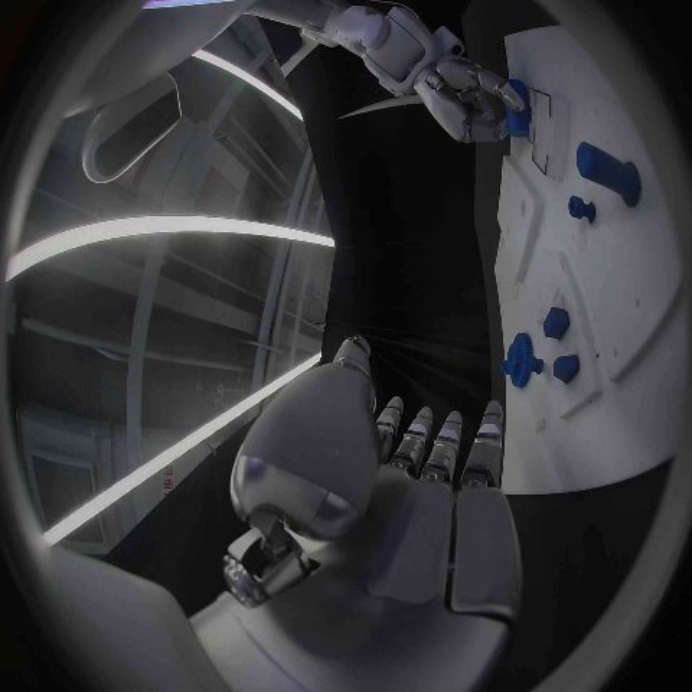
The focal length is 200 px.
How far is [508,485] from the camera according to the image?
18.7 cm

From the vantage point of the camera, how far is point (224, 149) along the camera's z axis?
1.790m

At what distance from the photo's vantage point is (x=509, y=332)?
10.20 inches

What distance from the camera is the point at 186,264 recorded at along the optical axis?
1567 mm

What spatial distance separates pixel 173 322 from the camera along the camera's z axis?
158.9cm

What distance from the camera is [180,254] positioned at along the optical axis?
150.0 cm

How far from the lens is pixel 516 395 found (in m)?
0.212

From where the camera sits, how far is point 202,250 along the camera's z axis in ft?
5.572
